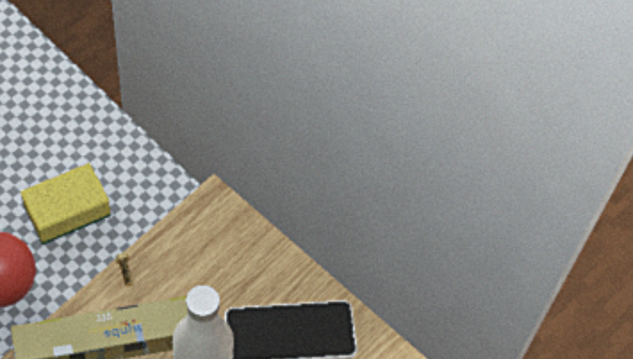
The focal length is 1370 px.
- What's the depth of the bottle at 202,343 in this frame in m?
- 1.29 m.
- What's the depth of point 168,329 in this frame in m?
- 1.44 m.
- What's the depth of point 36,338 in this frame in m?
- 1.42 m.
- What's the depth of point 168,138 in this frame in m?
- 2.33 m.
